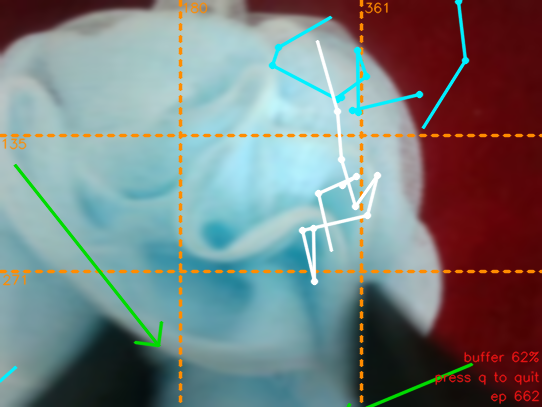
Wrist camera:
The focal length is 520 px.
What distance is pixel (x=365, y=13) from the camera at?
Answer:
approx. 8 inches
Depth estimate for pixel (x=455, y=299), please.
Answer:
approx. 7 inches
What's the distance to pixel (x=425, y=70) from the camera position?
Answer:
approx. 8 inches
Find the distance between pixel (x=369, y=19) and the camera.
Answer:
approx. 8 inches
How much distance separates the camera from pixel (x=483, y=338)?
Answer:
approx. 7 inches
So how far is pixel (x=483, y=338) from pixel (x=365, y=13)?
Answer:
approx. 5 inches
